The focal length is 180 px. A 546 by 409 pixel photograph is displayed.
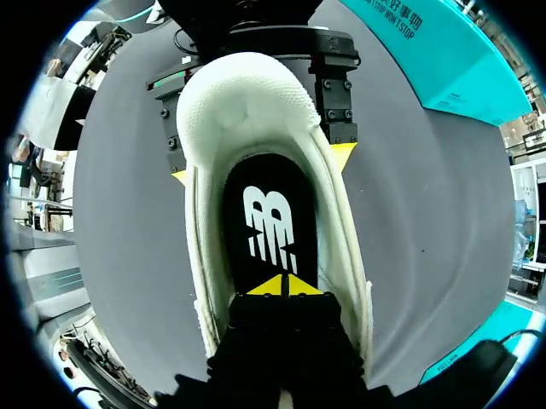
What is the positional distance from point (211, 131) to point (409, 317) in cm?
24.6

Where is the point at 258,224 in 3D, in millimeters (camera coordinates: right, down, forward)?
(-18, 9, 110)

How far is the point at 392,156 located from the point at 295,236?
0.407ft

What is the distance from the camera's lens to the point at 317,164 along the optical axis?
0.07 meters

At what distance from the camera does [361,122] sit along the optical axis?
14.9 cm

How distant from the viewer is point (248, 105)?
2.29 inches

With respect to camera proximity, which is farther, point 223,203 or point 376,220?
point 376,220

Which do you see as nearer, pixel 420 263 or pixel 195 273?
pixel 195 273

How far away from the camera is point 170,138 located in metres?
0.09

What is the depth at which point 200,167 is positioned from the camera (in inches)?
2.72

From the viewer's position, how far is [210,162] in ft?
0.24

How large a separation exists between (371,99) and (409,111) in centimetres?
5.0

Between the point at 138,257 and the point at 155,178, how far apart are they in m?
0.10

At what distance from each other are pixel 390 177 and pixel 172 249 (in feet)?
0.74

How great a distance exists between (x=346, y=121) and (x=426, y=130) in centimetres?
13.7

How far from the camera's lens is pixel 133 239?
0.518 ft

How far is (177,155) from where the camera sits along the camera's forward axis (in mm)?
89

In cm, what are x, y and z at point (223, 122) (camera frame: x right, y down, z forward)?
(-2.5, -3.5, 6.2)

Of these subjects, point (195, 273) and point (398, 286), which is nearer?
point (195, 273)

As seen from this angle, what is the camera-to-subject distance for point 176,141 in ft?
0.29

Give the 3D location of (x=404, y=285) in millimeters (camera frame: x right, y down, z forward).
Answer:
(122, 78, 144)
